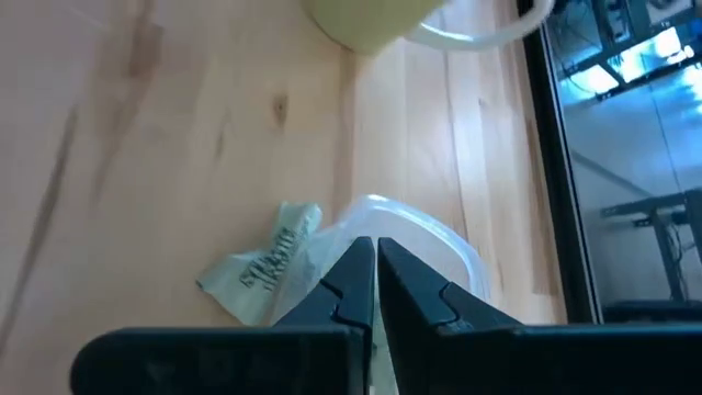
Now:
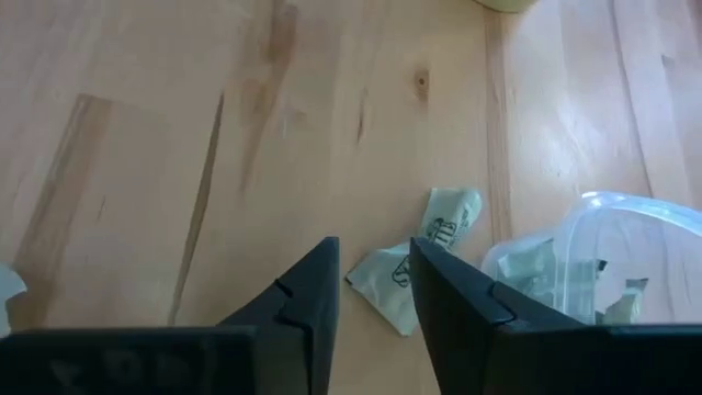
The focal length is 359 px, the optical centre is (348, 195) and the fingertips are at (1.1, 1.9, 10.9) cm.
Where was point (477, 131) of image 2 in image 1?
[327, 154]
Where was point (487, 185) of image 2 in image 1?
[331, 202]
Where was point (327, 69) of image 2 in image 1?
[189, 89]
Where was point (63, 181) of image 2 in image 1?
out of view
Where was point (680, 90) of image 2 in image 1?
[490, 128]
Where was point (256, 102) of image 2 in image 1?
[113, 116]
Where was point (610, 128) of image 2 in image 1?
[436, 158]
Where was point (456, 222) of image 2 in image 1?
[297, 231]
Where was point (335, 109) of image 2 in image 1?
[195, 127]
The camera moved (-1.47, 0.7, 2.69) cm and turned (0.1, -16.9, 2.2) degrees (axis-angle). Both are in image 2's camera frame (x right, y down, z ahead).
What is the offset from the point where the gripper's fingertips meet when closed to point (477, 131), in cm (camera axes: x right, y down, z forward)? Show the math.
Match in image 1: (327, 154)
Lens distortion: small
With the camera's turn undone = (327, 154) rotated by (-0.1, 16.9, -2.2) degrees = (433, 152)
Shift in x = 433 - 477 = -44 px
Pixels from centre = 433 - 348 = 85 px
Depth = (focal length * move right - pixels from centre * move ahead) / shift = (359 * (-1.47) - 85 * 2.69) / (-44) = (-527.73 - 228.65) / (-44) = -756.38 / (-44) = 17.2 cm
Right of the camera = (x - centre x) * depth / focal length = (477 - 348) * 17.2 / 359 = 6.2 cm
Down from the camera = (y - centre y) * depth / focal length = (131 - 195) * 17.2 / 359 = -3.1 cm
Offset = (right, down, depth) - fingertips = (6.2, -3.1, 17.2) - (1.1, 1.9, 10.9) = (5.1, -5.0, 6.3) cm
Between the fingers? no
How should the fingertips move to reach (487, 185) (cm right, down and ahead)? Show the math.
Match in image 1: (331, 202)
Lens distortion: small
With the camera's turn undone = (331, 202) rotated by (-0.1, 16.9, -2.2) degrees = (439, 201)
Shift in x = 439 - 487 = -48 px
Pixels from centre = 439 - 348 = 91 px
Depth = (focal length * move right - pixels from centre * move ahead) / shift = (359 * (-1.47) - 91 * 2.69) / (-48) = (-527.73 - 244.79) / (-48) = -772.52 / (-48) = 16.1 cm
Right of the camera = (x - centre x) * depth / focal length = (487 - 348) * 16.1 / 359 = 6.2 cm
Down from the camera = (y - centre y) * depth / focal length = (185 - 195) * 16.1 / 359 = -0.4 cm
Offset = (right, down, depth) - fingertips = (6.2, -0.4, 16.1) - (1.1, 1.9, 10.9) = (5.1, -2.3, 5.2) cm
Between the fingers? no
